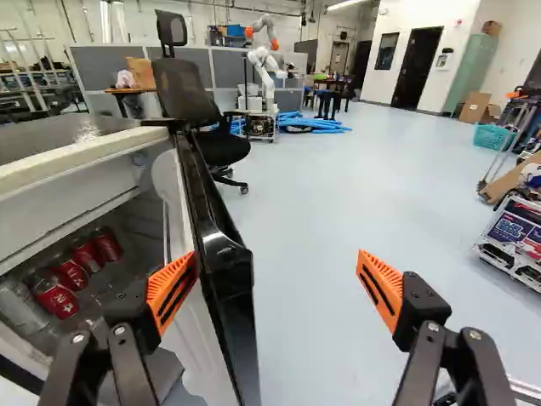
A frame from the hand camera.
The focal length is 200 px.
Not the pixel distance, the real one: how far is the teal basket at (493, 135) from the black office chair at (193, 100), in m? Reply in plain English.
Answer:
In the real scene, the teal basket at (493, 135) and the black office chair at (193, 100) are separated by 4.43 m, point to point.
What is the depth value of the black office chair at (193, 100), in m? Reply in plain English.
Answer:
Judging by eye, the black office chair at (193, 100) is 1.58 m from the camera.
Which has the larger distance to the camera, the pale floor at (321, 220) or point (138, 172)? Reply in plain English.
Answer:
Of the pale floor at (321, 220) and point (138, 172), the one with the larger depth is the pale floor at (321, 220).
